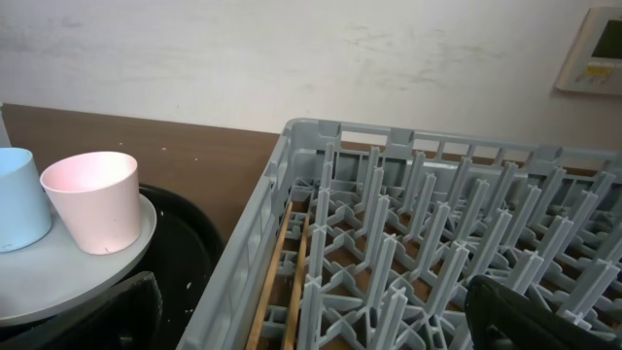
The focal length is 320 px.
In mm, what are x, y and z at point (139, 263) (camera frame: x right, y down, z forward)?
(-169, 90, 314)

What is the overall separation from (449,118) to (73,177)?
0.57m

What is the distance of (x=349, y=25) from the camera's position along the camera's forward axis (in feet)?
1.73

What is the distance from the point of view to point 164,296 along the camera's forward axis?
284 millimetres

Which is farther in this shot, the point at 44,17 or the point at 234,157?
the point at 44,17

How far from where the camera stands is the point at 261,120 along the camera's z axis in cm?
62.5

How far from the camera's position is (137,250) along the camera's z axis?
314mm

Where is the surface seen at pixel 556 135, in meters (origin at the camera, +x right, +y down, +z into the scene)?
(0.452, -0.070, 0.568)

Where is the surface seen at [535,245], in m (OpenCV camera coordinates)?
(0.261, 0.082, 0.360)

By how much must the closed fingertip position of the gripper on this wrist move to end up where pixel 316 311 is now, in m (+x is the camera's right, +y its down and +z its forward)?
(0.006, 0.066, 0.136)

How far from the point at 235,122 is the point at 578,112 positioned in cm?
62.3

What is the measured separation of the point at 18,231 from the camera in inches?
12.12

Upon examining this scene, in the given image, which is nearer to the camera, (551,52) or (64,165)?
(64,165)

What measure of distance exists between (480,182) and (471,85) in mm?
282

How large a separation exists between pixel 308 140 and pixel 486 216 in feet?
0.81

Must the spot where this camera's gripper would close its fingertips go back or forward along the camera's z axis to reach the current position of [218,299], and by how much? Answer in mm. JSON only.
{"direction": "forward", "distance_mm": 78}

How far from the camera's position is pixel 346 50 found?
54.4 centimetres

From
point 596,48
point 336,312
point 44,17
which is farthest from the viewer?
point 44,17

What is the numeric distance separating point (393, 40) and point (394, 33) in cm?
1.1

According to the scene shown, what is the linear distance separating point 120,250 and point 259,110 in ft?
1.22

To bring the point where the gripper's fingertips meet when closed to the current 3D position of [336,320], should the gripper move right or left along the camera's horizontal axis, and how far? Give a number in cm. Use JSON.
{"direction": "right", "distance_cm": 2.3}

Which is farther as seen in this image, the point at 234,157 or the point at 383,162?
the point at 234,157

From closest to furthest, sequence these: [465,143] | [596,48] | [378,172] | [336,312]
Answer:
[336,312]
[378,172]
[465,143]
[596,48]

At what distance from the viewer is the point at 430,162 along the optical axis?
0.43 metres

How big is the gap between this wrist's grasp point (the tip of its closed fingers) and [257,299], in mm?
183

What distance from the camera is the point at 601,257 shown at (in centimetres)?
34.2

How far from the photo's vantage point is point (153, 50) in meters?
0.59
